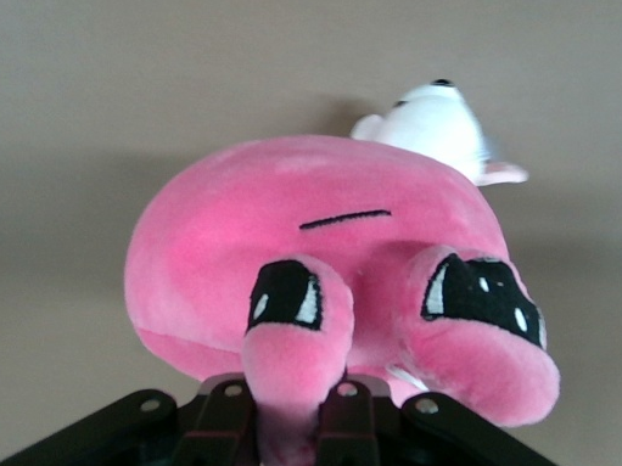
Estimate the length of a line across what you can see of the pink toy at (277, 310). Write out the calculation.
Real size ≈ 14.6 cm
Endpoints: (146, 344), (507, 252)
Apparent size = √((507 - 146)² + (344 - 252)²) = 373 px
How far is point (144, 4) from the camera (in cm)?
45.5
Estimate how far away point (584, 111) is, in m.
0.575
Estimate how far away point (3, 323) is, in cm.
47.6
